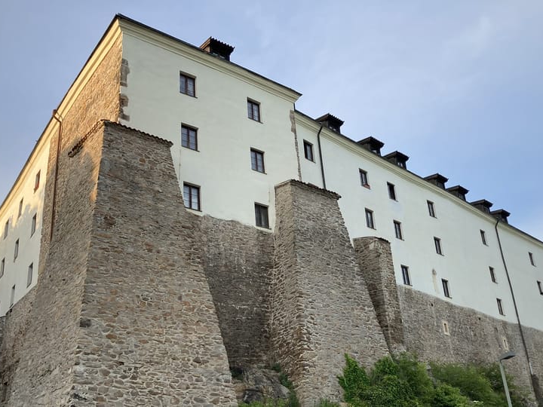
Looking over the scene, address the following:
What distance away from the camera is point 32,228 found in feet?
78.5

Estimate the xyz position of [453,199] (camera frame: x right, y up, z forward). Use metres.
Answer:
(10.58, 0.24, 34.23)

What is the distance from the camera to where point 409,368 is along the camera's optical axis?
1967 centimetres

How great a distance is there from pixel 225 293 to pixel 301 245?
3165 mm

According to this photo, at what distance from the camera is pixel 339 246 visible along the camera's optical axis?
2138 cm

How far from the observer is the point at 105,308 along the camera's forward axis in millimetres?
13986

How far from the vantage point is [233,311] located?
18424mm

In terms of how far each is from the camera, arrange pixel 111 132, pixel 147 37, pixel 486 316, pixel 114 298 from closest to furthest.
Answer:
pixel 114 298 → pixel 111 132 → pixel 147 37 → pixel 486 316

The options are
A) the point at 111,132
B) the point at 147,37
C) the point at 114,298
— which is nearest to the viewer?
the point at 114,298

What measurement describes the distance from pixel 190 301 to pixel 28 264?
10724mm

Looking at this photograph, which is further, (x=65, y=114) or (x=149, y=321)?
(x=65, y=114)

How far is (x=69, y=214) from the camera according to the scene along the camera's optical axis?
16963mm

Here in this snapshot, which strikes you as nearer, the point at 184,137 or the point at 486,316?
the point at 184,137

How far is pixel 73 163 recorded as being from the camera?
18255 millimetres

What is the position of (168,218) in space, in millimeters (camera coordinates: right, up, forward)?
(-2815, -403, 16399)

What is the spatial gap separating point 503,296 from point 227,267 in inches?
872

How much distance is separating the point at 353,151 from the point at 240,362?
1314 centimetres

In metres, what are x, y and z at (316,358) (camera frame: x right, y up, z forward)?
(1.34, -4.62, 17.68)

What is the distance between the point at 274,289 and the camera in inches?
777

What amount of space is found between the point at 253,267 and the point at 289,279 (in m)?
1.29

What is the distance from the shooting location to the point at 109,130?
16.9 m

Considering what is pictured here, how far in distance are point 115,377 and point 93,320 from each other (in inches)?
54.6

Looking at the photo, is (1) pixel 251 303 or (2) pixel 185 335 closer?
(2) pixel 185 335
